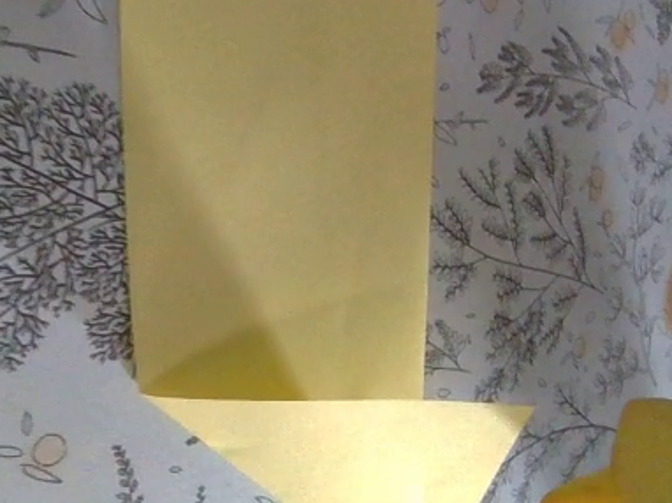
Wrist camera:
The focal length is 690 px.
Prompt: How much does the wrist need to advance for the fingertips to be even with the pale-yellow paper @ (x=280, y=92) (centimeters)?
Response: 10.1 cm

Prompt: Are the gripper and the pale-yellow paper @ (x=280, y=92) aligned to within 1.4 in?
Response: Yes

